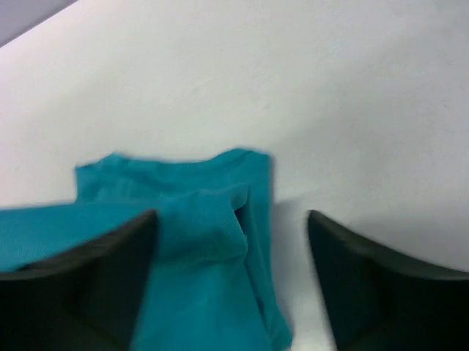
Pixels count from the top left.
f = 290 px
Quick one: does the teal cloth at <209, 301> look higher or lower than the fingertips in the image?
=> Lower.
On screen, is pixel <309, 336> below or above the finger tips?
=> Below.
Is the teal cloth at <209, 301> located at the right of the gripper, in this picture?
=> No.
